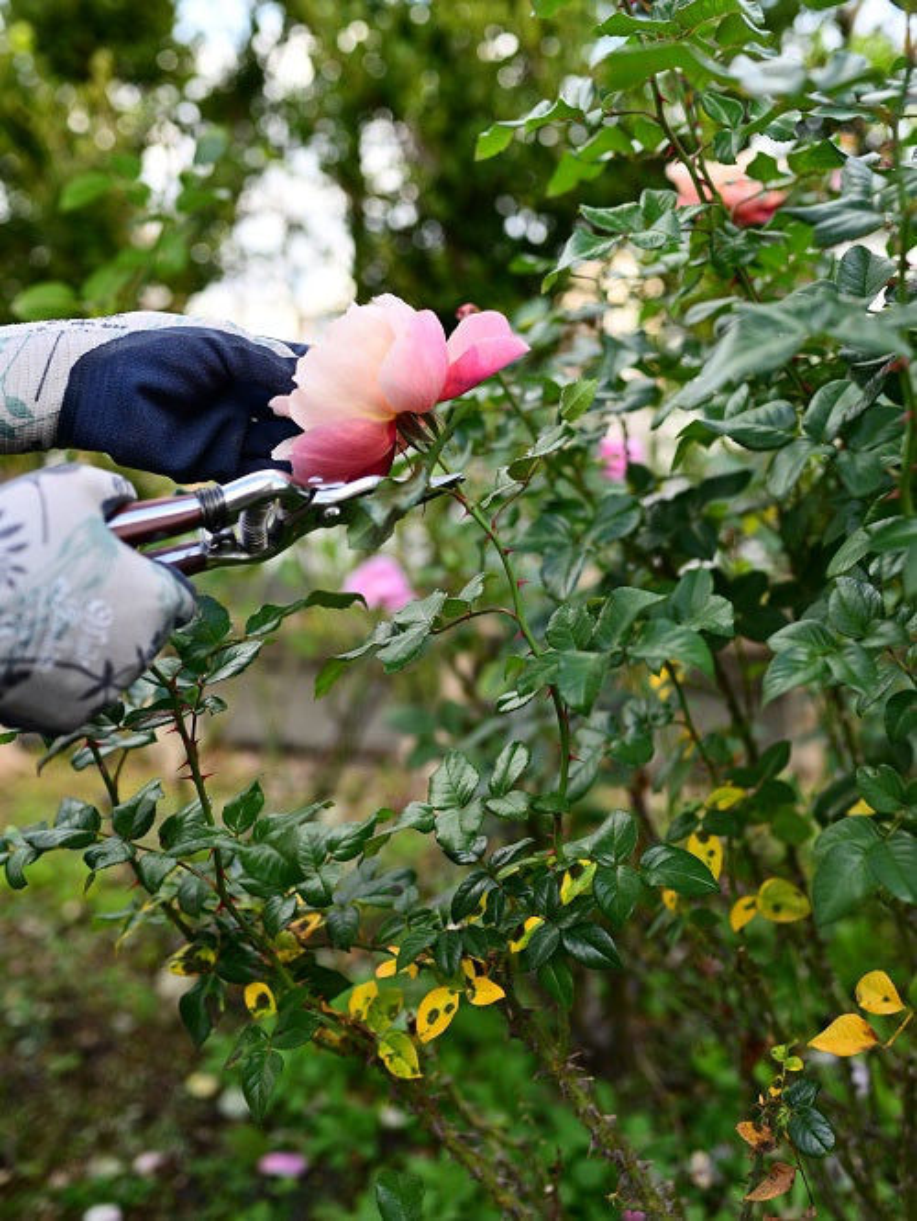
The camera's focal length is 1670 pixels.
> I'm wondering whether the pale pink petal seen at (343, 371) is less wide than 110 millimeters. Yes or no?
Yes.
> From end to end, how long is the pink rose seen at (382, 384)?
~94 millimeters.
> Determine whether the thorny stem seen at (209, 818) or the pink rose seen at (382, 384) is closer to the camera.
The pink rose.
